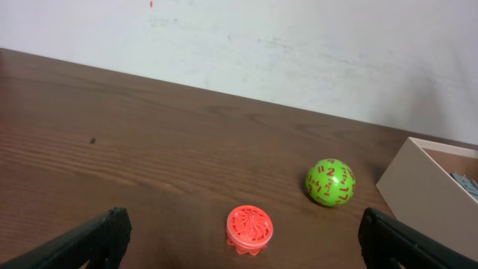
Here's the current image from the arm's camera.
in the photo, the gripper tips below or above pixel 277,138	below
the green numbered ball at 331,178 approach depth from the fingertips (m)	0.189
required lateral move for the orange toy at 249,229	right
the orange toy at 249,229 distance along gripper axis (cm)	12.0
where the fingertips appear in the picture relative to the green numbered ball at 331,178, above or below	below
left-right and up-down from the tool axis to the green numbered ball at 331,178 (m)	0.118 to the right, 0.118 down
